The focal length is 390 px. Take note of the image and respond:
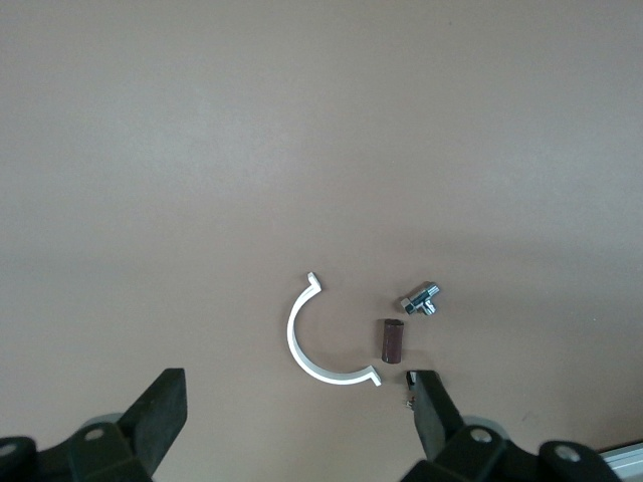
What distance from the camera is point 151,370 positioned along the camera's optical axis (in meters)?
0.62

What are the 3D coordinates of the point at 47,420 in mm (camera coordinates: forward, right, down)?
(637, -457, 289)

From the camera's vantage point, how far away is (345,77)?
21.68 inches

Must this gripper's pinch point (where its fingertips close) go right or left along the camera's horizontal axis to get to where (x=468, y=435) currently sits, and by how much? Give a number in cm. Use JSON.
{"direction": "right", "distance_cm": 5.0}

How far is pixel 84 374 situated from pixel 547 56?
84.8cm

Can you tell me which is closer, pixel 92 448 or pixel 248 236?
pixel 92 448

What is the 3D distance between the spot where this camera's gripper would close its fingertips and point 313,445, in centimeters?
53.5

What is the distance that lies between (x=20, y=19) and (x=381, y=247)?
61.1 centimetres

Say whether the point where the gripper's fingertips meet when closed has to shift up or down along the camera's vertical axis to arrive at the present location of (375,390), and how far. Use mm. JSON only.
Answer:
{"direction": "down", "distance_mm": 167}

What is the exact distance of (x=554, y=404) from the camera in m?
0.61

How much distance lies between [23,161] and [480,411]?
802 millimetres

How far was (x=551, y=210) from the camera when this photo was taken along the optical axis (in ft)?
1.86

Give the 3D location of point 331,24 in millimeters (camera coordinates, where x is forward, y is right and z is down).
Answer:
(542, 9, -309)

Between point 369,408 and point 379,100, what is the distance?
1.543 feet

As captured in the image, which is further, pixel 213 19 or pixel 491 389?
pixel 491 389

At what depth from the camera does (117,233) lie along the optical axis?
0.59m

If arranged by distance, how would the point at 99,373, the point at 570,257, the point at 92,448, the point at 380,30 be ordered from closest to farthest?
the point at 92,448 < the point at 380,30 < the point at 570,257 < the point at 99,373

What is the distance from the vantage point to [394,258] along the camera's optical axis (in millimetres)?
584

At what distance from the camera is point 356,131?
561mm

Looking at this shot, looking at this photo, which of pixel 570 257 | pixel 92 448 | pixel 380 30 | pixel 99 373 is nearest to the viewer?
pixel 92 448

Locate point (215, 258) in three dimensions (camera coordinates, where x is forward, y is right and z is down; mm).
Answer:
(593, -166, 20)

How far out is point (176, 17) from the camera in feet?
1.79

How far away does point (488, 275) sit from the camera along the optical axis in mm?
584

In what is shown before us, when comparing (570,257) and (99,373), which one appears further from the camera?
(99,373)

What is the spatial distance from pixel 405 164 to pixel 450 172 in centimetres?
6.7

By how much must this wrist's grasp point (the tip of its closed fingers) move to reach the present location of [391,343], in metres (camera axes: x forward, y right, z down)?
(0.412, 0.109, 0.084)

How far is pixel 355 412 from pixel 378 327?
0.476 feet
